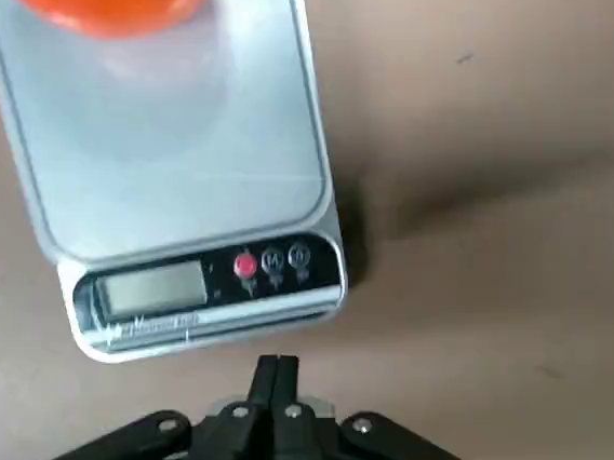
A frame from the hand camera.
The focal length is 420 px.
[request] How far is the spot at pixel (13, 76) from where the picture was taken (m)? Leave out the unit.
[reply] 0.190
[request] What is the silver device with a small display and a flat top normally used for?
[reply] Weighing things
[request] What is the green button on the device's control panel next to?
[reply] The coloured button is red, not green, and it sits between the display and the other buttons.
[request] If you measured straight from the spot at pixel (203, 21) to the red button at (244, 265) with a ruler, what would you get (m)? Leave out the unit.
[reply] 0.121
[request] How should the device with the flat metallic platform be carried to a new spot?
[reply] Held level, from underneath
